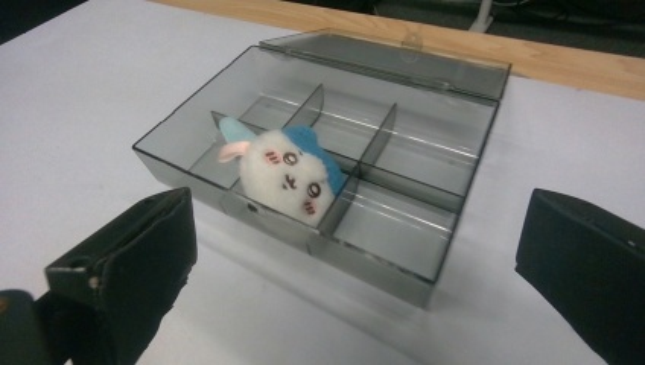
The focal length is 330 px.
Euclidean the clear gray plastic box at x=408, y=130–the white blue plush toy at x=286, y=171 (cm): 10.6
